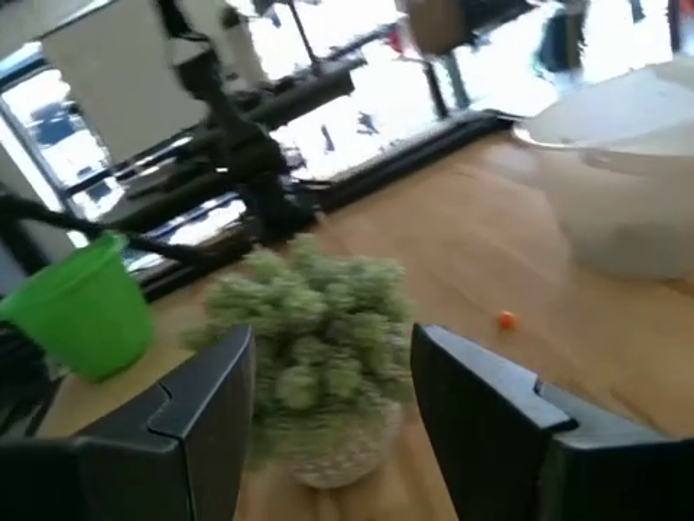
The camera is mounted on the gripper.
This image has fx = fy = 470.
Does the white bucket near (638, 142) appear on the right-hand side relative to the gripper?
yes
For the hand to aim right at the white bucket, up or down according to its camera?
up
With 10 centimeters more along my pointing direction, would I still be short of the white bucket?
yes
